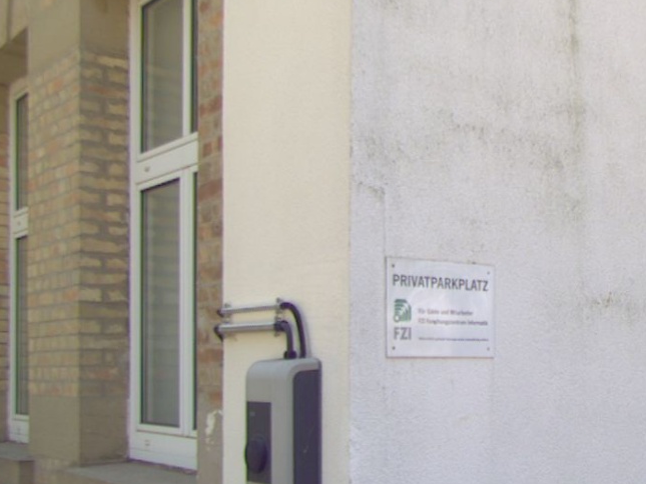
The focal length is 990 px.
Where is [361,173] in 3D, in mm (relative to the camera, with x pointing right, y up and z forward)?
(116, 187, 2900)

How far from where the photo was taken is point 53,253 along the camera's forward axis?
17.7 ft

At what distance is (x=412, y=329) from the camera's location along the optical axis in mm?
2932

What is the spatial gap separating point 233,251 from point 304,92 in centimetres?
62

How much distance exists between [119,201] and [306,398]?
2625mm

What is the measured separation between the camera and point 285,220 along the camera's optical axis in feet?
10.4

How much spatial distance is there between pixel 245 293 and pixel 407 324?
0.62 meters

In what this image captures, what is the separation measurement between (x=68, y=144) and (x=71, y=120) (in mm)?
117

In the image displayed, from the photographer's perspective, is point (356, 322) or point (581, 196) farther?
point (581, 196)

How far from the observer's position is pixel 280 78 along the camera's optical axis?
3.24 meters

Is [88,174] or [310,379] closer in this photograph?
[310,379]

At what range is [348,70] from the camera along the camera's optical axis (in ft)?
9.67

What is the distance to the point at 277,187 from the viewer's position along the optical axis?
322cm

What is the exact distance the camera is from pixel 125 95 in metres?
5.32

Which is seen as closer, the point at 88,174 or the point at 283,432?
the point at 283,432

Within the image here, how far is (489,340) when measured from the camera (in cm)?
309

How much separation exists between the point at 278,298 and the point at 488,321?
662 millimetres

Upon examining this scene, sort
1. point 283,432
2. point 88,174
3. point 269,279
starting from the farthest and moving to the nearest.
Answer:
point 88,174 > point 269,279 > point 283,432

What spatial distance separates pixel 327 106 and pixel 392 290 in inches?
22.1

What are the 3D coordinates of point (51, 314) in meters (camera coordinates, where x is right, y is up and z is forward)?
(-1.39, -0.38, 5.41)

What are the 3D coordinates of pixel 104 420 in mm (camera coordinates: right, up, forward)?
(-1064, -858, 5052)

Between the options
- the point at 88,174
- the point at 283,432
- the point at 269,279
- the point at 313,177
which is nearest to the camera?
the point at 283,432

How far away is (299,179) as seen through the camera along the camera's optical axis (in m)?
3.11
